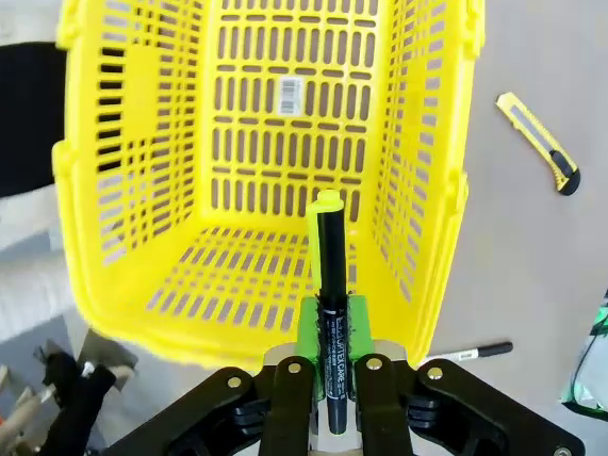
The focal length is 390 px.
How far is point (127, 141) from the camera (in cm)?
27.5
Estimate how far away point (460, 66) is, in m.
0.193
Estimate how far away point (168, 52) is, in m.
0.307
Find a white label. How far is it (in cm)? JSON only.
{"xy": [291, 85], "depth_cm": 37.4}
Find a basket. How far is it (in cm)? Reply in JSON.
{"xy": [248, 78], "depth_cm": 37.5}
